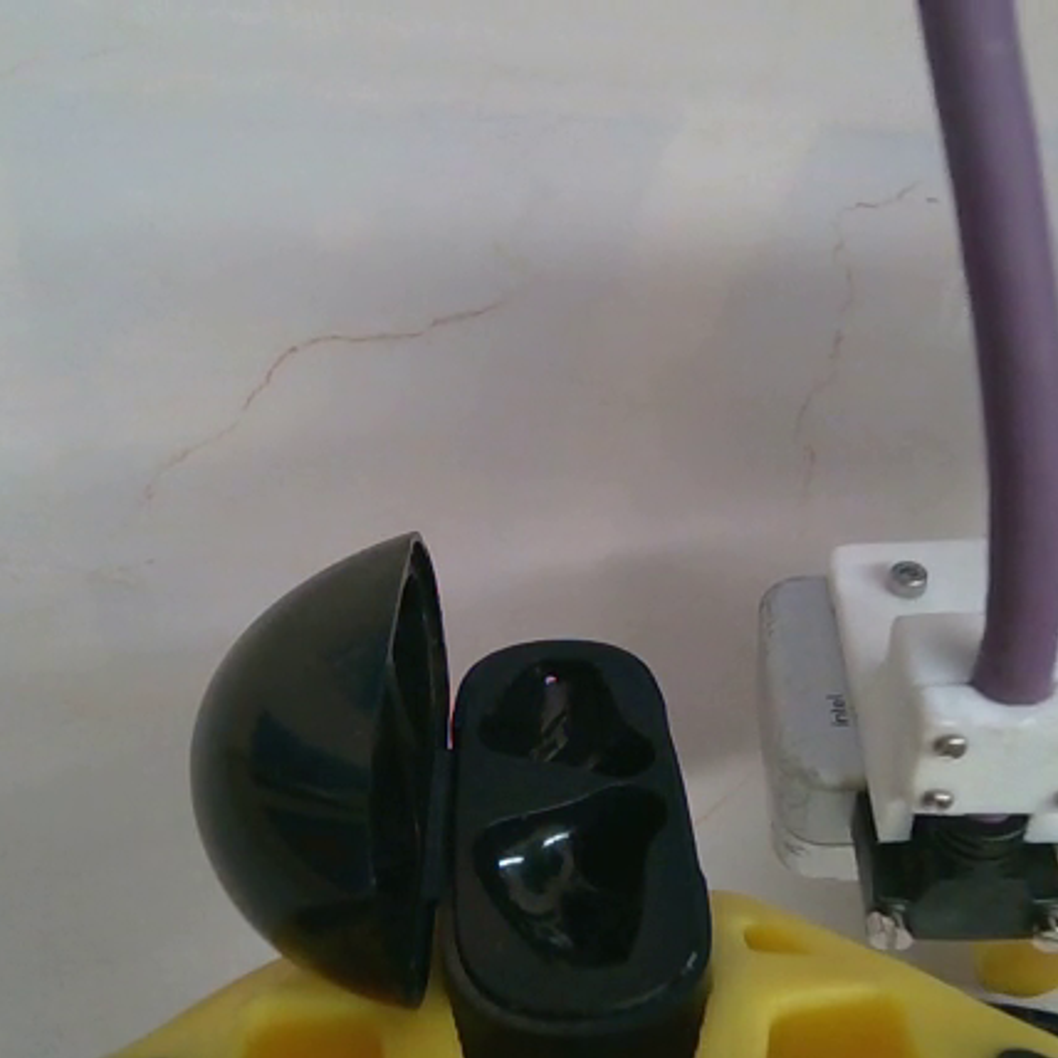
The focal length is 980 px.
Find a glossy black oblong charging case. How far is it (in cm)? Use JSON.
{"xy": [347, 826], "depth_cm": 6.3}
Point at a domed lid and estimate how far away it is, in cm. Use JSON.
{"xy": [317, 765], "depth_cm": 6.5}
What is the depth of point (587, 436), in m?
0.282
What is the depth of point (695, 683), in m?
0.243
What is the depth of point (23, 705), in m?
0.195
